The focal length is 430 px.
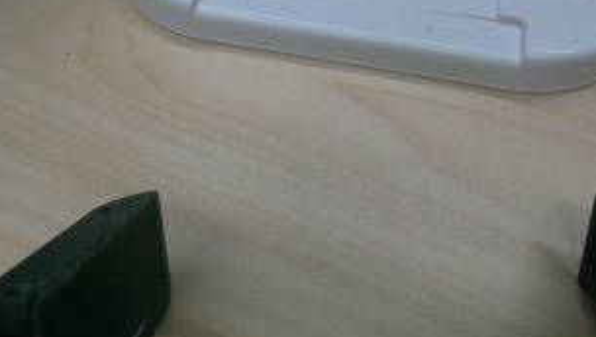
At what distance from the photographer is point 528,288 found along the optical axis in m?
0.091

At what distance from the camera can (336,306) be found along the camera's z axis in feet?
0.305

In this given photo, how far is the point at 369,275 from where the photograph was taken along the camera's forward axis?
9.6 cm

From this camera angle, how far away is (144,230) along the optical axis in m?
0.076

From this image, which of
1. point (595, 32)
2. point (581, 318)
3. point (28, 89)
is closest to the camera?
point (581, 318)

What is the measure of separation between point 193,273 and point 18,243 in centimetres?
4.3

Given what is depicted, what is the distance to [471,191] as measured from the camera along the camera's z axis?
0.103 meters

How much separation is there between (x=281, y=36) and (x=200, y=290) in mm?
74

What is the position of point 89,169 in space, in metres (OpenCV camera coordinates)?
(-0.054, 0.000, 0.115)

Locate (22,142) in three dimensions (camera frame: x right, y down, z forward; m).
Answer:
(-0.074, -0.007, 0.122)

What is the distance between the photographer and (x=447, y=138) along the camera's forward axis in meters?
0.111

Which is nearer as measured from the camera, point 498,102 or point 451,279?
point 451,279

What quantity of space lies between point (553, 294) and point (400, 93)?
6.4cm

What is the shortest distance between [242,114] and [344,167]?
33 millimetres

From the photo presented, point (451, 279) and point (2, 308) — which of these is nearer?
point (2, 308)

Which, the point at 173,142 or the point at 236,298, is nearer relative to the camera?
the point at 236,298

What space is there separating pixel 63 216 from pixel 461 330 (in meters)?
0.098

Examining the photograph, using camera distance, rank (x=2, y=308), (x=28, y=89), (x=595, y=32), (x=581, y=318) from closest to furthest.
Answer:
(x=2, y=308), (x=581, y=318), (x=595, y=32), (x=28, y=89)

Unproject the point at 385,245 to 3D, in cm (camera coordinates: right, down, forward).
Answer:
(2.1, 1.8, 9.9)

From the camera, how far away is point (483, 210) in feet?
0.330

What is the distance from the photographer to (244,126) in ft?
0.388

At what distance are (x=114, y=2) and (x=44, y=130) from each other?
50 millimetres

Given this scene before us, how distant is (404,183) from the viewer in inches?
4.17
